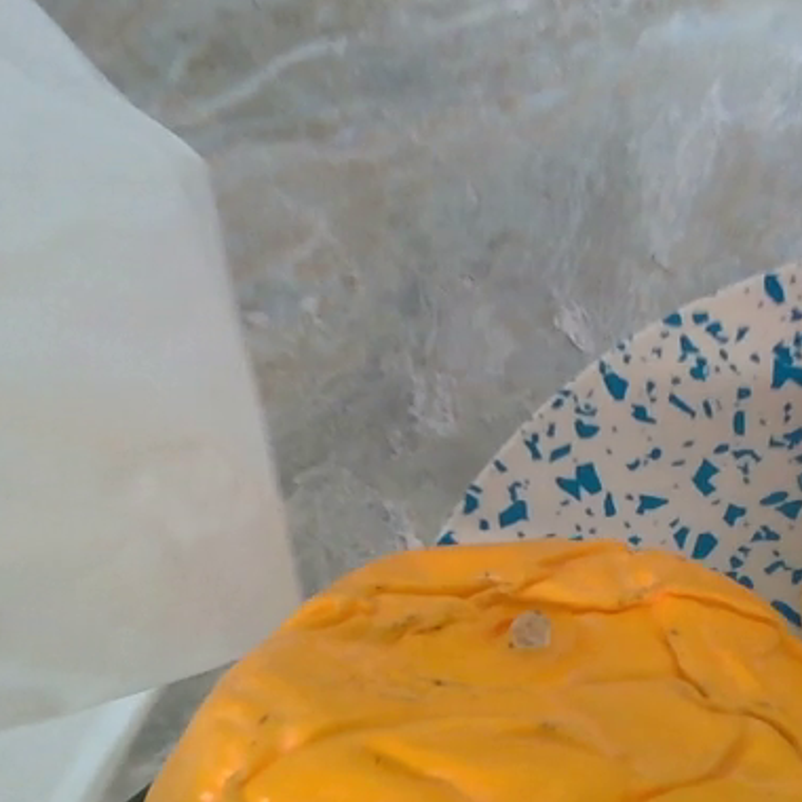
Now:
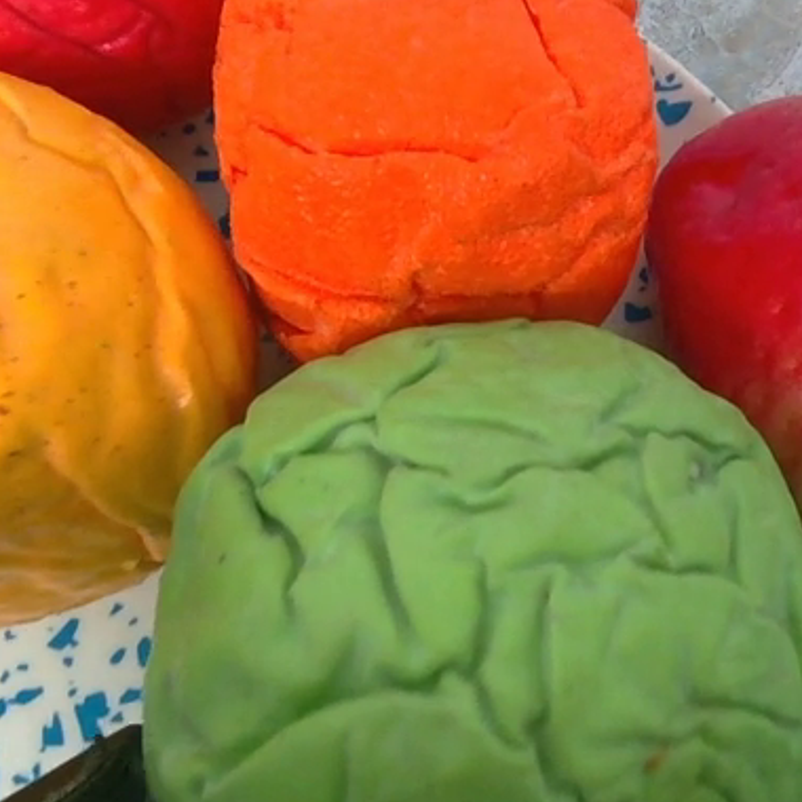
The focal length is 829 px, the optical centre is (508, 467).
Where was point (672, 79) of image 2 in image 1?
out of view
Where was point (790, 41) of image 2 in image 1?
out of view
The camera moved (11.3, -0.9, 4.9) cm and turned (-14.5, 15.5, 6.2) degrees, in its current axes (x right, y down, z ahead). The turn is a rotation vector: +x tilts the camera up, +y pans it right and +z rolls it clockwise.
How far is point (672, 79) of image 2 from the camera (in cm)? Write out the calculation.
Same point in image 1: out of view, so can't triangulate
Depth by eye ≈ 13.3 cm
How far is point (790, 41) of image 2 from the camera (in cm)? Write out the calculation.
Same point in image 1: out of view, so can't triangulate
Depth by eye ≈ 15.0 cm
